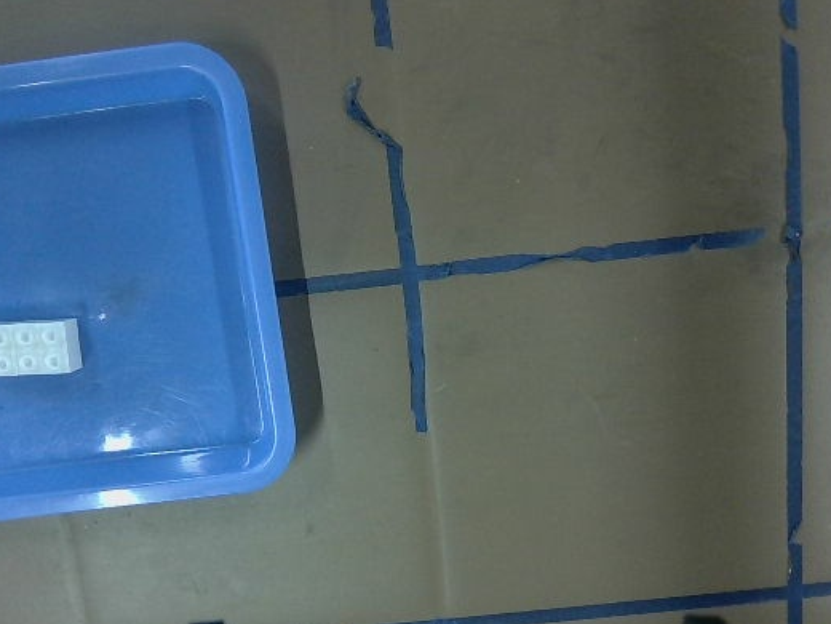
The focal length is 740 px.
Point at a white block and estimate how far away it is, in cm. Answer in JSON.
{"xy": [19, 349], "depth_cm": 45.7}
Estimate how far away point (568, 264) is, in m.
0.461
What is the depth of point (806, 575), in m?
0.499
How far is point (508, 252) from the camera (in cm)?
46.0
